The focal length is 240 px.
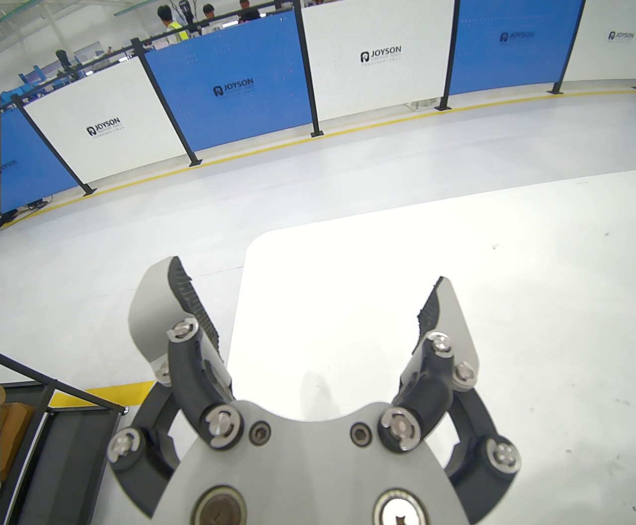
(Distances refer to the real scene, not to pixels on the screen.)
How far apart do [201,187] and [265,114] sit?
1.05 m

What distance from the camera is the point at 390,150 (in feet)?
6.86

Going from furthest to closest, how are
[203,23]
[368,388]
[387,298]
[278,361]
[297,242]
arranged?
[203,23] > [297,242] > [387,298] > [278,361] > [368,388]

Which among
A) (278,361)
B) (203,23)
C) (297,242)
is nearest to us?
(278,361)

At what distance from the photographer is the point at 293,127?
2.61 m

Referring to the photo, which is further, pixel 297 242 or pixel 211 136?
pixel 211 136

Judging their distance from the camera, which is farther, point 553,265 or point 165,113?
point 165,113

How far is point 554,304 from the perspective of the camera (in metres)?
0.26

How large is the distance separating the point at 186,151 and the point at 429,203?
285.5cm

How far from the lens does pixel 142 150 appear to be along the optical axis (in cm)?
244.9

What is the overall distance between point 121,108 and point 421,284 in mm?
3104

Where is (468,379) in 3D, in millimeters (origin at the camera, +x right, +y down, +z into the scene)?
(55, 38, 80)

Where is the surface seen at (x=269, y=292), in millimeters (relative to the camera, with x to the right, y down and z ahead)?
(-58, 34, 343)

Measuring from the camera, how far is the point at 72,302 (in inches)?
57.79

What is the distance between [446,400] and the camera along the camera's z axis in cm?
7.1

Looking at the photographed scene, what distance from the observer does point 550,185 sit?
0.40 meters

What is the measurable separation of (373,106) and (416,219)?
278.4 cm

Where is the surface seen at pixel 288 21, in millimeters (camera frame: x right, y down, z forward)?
(-183, -2182, 1962)

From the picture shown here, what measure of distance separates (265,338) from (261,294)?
7.0 cm

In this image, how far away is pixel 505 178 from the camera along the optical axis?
5.050 ft

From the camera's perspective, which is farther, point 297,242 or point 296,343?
point 297,242

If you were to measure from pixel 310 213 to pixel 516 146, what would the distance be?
1741mm

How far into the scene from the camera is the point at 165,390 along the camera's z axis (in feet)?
0.27
